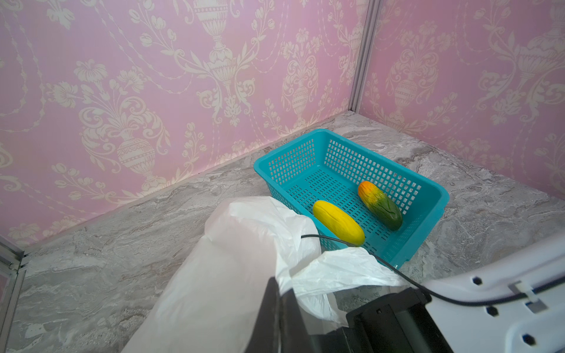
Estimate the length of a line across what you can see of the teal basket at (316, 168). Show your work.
Physical size ≈ 36.2 cm
Opposite edges: (268, 153), (428, 233)
Size in pixels = √((428 − 268)² + (233 − 153)²) = 179 px
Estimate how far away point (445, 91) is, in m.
0.66
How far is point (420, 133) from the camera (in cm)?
77.3
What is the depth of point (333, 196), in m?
0.54
